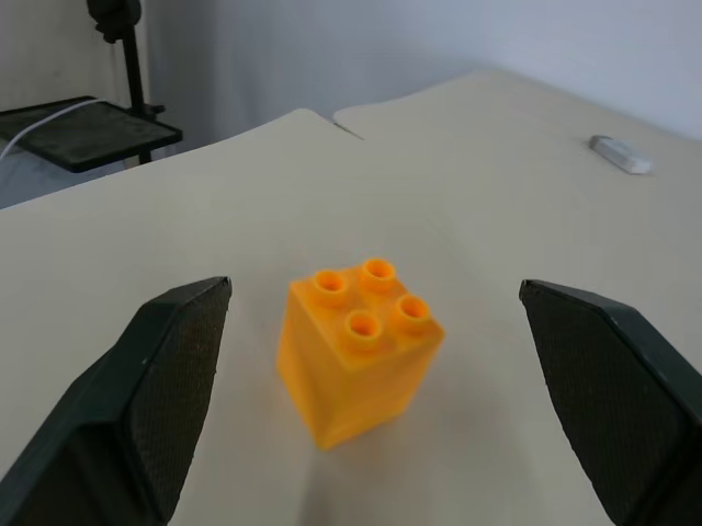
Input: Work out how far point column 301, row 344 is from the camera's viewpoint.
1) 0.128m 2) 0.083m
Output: 1
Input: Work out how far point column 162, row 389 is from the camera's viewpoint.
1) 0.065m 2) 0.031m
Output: 1
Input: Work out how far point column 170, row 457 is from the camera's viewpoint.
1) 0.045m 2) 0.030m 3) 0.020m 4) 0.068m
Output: 4
